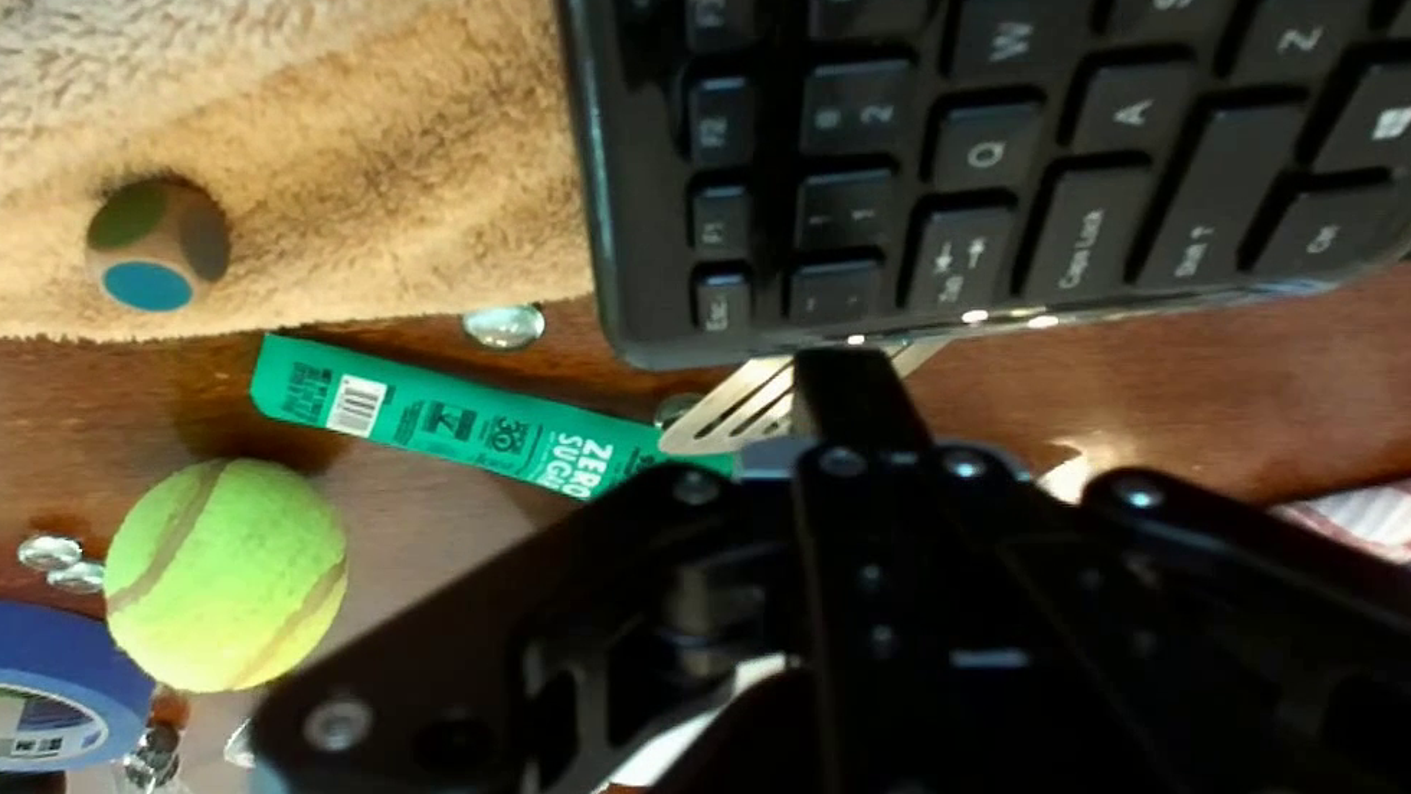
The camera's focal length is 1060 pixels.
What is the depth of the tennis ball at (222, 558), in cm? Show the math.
Physical size ≈ 6.1 cm
Opposite edges: (222, 460), (222, 692)
Apparent size = 692 − 460 = 232 px
Depth = focal length × physical size ÷ apparent size = 1060 × 6.1 ÷ 232 = 27.9 cm
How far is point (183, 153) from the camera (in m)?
0.20
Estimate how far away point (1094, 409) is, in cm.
29.8
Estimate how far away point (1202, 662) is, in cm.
8.7
